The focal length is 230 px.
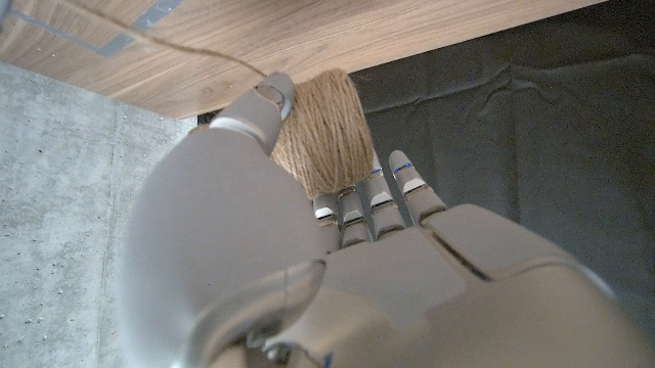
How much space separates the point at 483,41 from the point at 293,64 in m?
0.31

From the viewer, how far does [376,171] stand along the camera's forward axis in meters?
0.14

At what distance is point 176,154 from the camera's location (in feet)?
0.20

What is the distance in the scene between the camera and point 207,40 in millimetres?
376

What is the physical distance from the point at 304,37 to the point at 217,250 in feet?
1.28

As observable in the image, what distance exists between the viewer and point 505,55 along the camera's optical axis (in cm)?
32.7

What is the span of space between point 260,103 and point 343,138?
0.162ft

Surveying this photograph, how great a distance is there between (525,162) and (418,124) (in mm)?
149

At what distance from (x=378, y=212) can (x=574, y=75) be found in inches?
14.13

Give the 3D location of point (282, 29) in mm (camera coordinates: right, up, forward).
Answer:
(-60, 226, 348)

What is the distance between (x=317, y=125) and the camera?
0.13m

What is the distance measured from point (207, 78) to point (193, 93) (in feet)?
0.33

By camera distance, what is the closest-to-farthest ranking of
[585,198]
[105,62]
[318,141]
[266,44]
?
[318,141], [585,198], [266,44], [105,62]

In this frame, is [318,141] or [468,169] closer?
[318,141]

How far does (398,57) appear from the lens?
0.40 meters

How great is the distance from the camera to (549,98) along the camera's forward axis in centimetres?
29.6

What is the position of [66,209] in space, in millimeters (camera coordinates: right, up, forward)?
(-596, -41, 529)

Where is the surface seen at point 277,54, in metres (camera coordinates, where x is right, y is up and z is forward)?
(-0.080, 0.222, 0.406)

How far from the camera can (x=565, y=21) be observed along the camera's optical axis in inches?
11.84

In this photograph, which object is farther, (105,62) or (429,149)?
(105,62)

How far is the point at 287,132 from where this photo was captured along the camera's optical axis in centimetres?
12.7

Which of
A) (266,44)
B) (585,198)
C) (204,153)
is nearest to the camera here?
(204,153)

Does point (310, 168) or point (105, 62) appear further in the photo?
point (105, 62)
